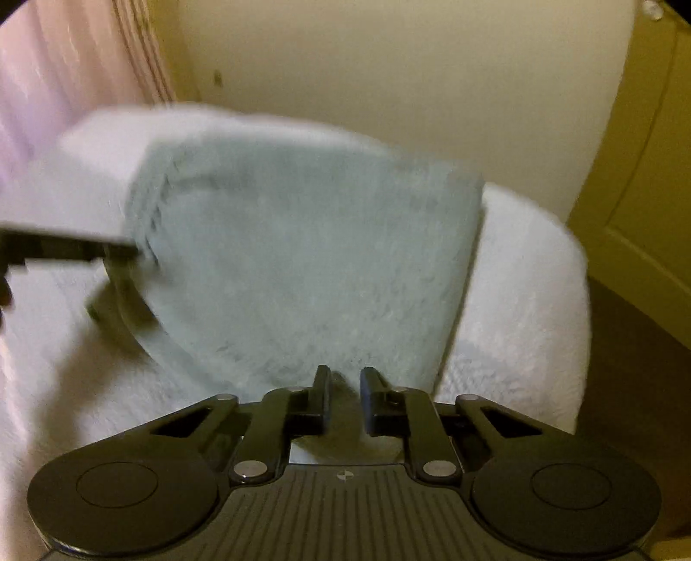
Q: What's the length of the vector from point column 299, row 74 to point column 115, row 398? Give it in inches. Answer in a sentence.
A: The real-world distance between point column 299, row 74 and point column 115, row 398 is approximately 58.9 inches.
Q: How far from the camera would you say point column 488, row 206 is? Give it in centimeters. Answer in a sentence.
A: The camera sees point column 488, row 206 at a depth of 23.4 centimeters.
